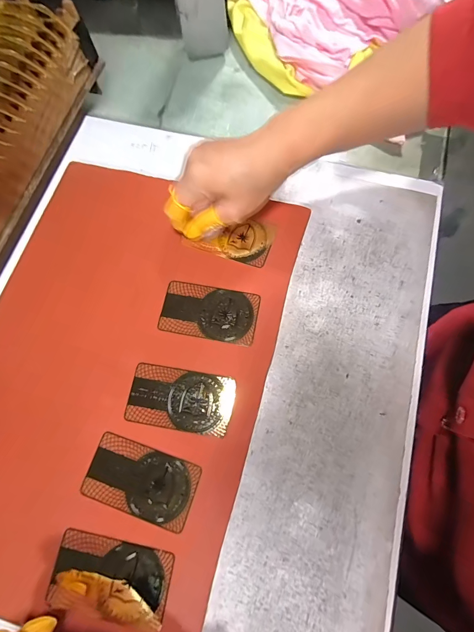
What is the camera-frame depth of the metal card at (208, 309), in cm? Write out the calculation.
Opposite edges: (163, 303), (256, 321)
Actual size across the view ≈ 8.6 cm
Apparent size = sqrt((256 - 163)^2 + (321 - 303)^2) = 95 px
Focal length ≈ 320 px
Depth = focal length * actual size / apparent size = 320 * 8.6 / 95 = 29.0 cm
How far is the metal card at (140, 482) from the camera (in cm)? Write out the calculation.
Opposite edges: (90, 461), (191, 502)
Actual size across the view ≈ 8.4 cm
Apparent size = sqrt((191 - 90)^2 + (502 - 461)^2) = 109 px
Depth = focal length * actual size / apparent size = 320 * 8.4 / 109 = 24.7 cm
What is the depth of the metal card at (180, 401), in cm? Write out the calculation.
Opposite edges: (130, 391), (233, 409)
Actual size across the view ≈ 8.7 cm
Apparent size = sqrt((233 - 130)^2 + (409 - 391)^2) = 105 px
Depth = focal length * actual size / apparent size = 320 * 8.7 / 105 = 26.5 cm
